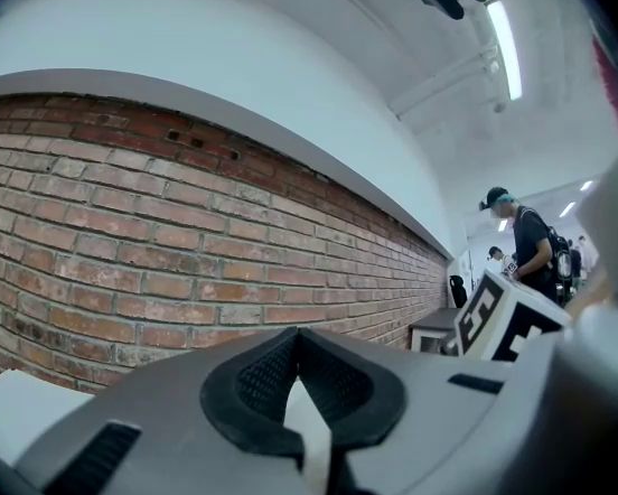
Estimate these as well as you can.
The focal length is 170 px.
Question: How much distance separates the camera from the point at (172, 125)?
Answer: 35 cm

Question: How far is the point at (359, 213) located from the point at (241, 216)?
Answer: 61 cm

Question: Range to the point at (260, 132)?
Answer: 45 cm

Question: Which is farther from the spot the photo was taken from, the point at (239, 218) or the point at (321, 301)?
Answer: the point at (321, 301)

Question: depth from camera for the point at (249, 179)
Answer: 50 cm

